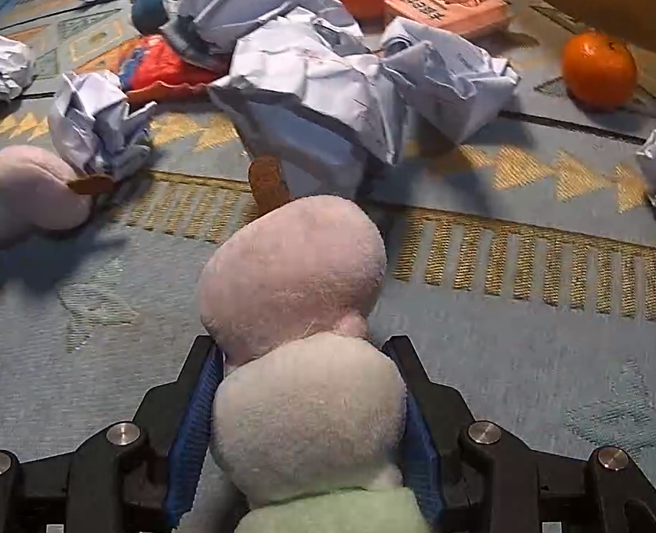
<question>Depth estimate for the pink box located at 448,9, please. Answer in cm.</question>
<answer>Around 19.3 cm.</answer>
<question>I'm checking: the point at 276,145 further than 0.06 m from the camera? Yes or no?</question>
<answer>yes</answer>
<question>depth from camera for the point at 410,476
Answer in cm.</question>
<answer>8.6 cm or so.</answer>
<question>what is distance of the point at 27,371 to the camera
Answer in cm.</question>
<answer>Maybe 15.2 cm.</answer>
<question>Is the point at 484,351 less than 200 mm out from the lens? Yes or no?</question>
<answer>yes</answer>
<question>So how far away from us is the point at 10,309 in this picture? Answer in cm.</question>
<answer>Somewhere near 16.8 cm.</answer>
